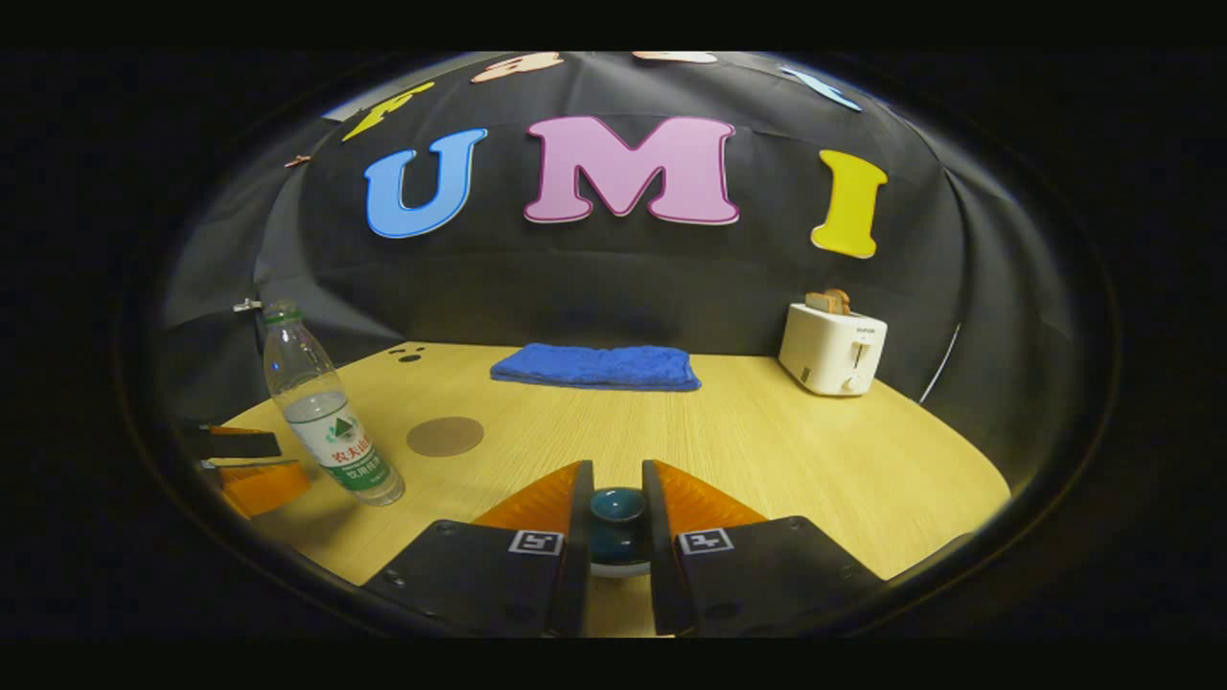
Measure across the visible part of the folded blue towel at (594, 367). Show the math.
True size ≈ 37.9 cm
Edges: (493, 366), (692, 369)
Apparent size = √((692 - 493)² + (369 - 366)²) = 199 px
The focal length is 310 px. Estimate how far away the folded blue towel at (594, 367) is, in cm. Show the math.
Depth = focal length · true size / apparent size = 310 · 37.9 / 199 = 59.0 cm
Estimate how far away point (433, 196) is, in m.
0.54
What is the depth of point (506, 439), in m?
0.36
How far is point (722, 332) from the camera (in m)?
0.65
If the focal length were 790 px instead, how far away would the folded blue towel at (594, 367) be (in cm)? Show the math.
Depth = focal length · true size / apparent size = 790 · 37.9 / 199 = 150.5 cm
